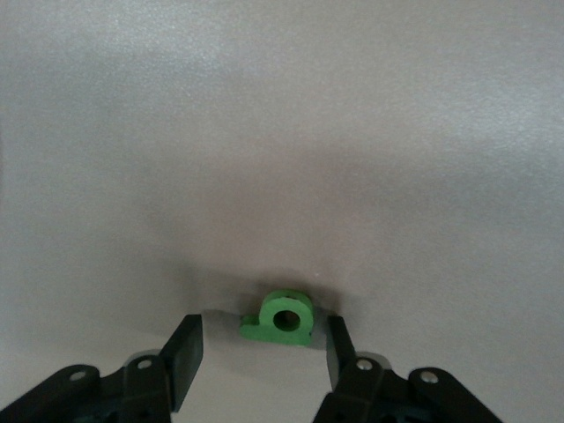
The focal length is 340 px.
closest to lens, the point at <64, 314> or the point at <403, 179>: The point at <403, 179>
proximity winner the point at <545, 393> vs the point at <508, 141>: The point at <508, 141>
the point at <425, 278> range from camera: 14 centimetres
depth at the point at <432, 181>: 13 centimetres
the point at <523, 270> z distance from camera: 14 centimetres
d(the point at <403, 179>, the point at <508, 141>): 4 centimetres
